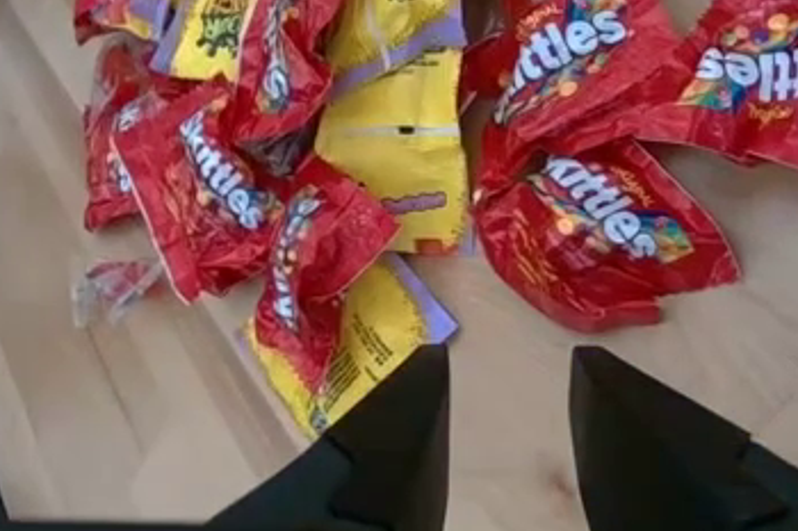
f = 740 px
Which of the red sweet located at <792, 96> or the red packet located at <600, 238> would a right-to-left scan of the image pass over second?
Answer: the red packet
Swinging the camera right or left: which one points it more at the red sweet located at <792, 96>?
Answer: right
